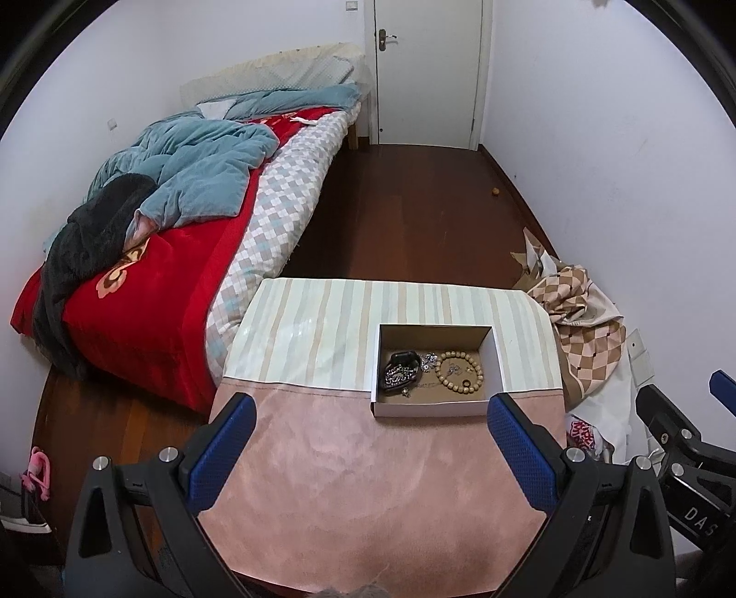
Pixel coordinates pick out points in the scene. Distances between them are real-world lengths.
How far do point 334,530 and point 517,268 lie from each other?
4.117ft

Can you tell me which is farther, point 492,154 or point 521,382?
point 492,154

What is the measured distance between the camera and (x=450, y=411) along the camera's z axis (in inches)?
13.92

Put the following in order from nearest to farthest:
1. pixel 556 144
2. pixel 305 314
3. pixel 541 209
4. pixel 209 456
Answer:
pixel 209 456
pixel 305 314
pixel 556 144
pixel 541 209

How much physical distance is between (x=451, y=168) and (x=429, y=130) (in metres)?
0.487

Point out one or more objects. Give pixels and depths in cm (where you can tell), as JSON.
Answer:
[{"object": "wooden bead bracelet", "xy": [460, 371]}, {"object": "cloth-covered table", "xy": [350, 469], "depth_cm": 34.1}, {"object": "shallow white cardboard box", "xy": [433, 408], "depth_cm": 34.3}, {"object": "checked cloth bag", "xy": [584, 327], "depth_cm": 70.0}, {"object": "white door", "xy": [428, 69]}, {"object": "bed", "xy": [152, 276], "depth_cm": 49.3}]

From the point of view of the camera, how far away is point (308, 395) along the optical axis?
40.8cm

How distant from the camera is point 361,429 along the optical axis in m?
0.377

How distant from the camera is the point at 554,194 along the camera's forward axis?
1.069 meters

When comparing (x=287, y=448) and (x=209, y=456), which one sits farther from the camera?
(x=287, y=448)

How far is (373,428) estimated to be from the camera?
0.377 metres

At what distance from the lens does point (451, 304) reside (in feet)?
1.649

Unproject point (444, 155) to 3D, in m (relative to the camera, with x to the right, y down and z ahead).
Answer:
(0.583, -1.234, 1.920)

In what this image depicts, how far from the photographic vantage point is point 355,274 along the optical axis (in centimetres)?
116.2

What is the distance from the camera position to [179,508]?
0.044 m

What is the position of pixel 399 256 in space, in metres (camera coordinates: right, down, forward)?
(0.128, -0.246, 1.225)

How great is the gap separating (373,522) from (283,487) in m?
0.132

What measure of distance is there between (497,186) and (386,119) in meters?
1.030
